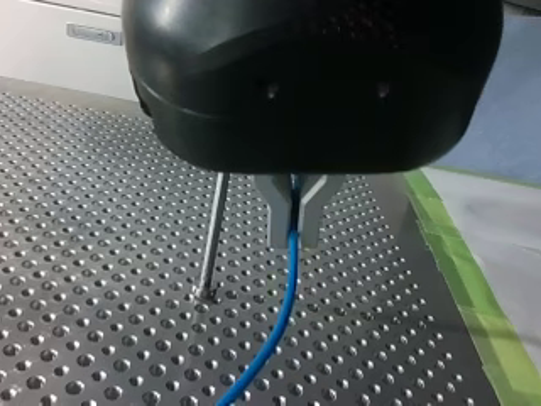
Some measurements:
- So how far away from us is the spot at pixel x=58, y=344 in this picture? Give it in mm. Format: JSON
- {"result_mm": 287}
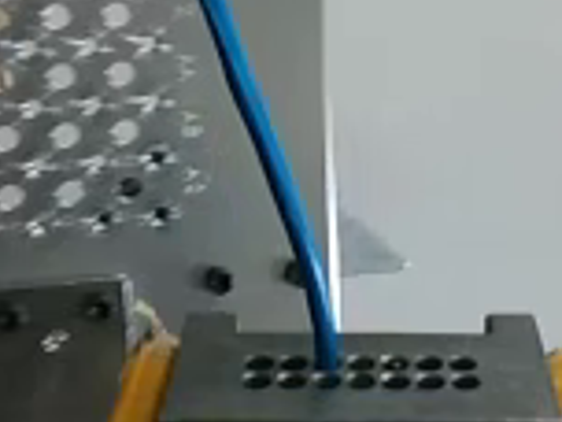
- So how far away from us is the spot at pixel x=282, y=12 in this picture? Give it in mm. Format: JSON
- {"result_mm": 392}
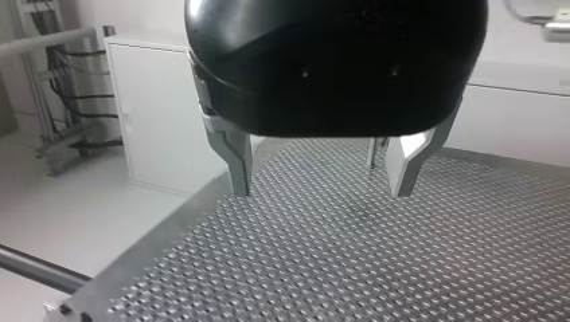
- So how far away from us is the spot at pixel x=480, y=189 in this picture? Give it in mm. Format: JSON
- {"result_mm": 739}
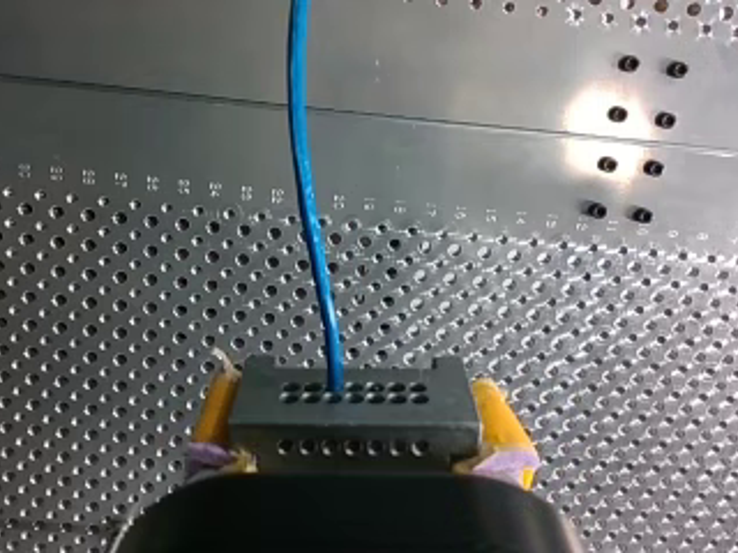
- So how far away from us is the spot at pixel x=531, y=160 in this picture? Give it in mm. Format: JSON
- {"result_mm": 446}
